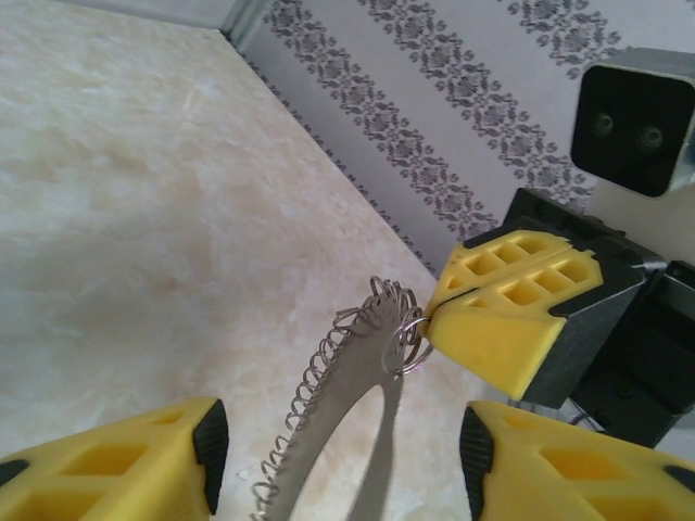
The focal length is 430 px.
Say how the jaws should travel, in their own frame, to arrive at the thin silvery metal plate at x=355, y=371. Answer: 0.2in to the right, 1.2in down, 2.0in forward
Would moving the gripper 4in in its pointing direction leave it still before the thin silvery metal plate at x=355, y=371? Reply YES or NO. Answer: NO
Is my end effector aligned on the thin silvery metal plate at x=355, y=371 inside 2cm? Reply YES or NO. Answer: NO
